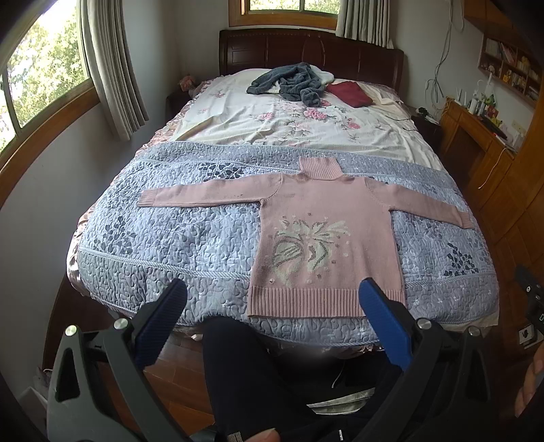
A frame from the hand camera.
- I'm checking: the spot at pixel [396, 146] further than 200 centimeters from the camera? Reply YES or NO.
- NO
- When you look at this photo, can you tell me which of the two, the spot at pixel [340, 64] or the spot at pixel [102, 211], is positioned farther away from the camera that took it?
- the spot at pixel [340, 64]
- Which has more distance from the camera: the spot at pixel [277, 157] or the spot at pixel [201, 330]?
- the spot at pixel [277, 157]
- Which one is more in the foreground, the spot at pixel [248, 265] or the spot at pixel [109, 183]?
- the spot at pixel [248, 265]
- How far from the spot at pixel [109, 183] is the spot at pixel [102, 211] in cm?
- about 85.1 centimeters
